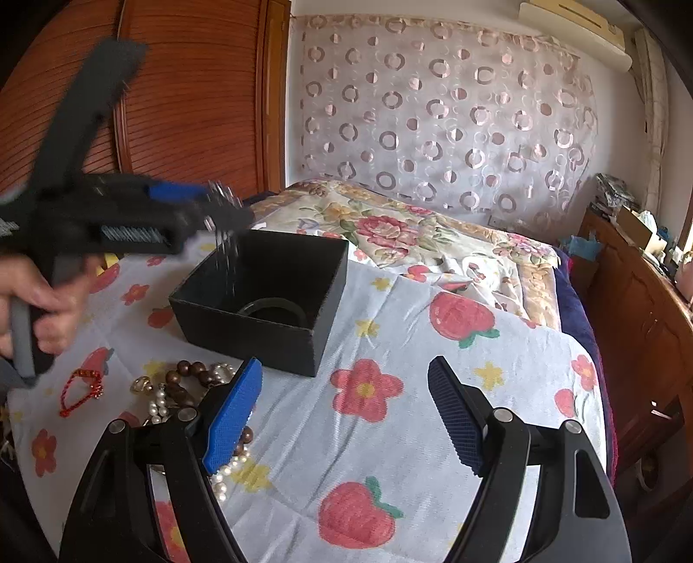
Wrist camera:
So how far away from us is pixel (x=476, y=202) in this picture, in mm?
1719 millimeters.

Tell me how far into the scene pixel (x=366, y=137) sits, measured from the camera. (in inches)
70.0 inches.

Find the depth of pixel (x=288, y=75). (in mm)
1637 millimeters.

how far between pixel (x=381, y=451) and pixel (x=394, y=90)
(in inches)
80.8 inches.

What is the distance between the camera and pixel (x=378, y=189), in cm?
199.0 centimeters.

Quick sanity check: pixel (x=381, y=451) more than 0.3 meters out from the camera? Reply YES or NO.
NO.

